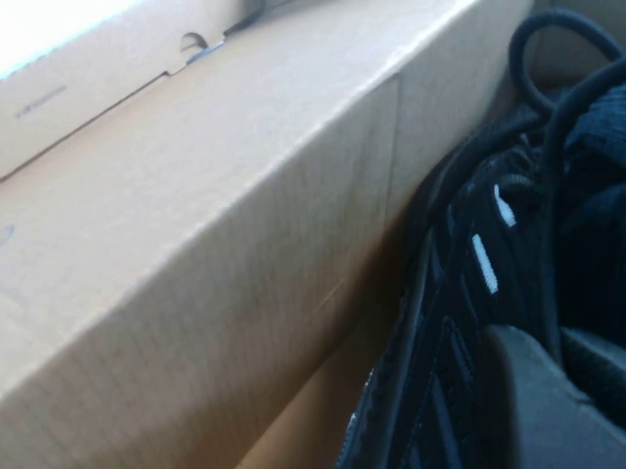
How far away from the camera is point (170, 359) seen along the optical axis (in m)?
0.162

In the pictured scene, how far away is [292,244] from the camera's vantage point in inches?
7.36

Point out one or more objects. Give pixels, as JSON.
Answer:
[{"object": "shoe", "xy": [469, 294]}]

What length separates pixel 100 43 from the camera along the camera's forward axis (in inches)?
13.13

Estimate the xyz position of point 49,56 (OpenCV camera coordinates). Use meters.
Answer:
(-0.138, -0.103, 0.318)

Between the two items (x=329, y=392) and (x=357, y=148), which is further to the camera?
(x=329, y=392)

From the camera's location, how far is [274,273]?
186 millimetres

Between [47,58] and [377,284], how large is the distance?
21.3 cm

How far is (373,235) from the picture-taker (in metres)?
0.234

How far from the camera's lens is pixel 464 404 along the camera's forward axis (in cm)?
14.5

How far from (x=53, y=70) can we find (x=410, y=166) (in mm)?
207

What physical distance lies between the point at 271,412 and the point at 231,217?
10.8cm

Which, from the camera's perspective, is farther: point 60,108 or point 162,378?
point 60,108

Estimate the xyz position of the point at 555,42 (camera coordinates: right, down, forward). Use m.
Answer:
(0.115, -0.097, 0.282)

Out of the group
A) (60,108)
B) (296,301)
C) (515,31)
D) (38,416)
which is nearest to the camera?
(38,416)

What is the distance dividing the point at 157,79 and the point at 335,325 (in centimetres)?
20.2

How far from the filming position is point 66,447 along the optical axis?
0.142 m

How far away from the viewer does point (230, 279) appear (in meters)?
0.168
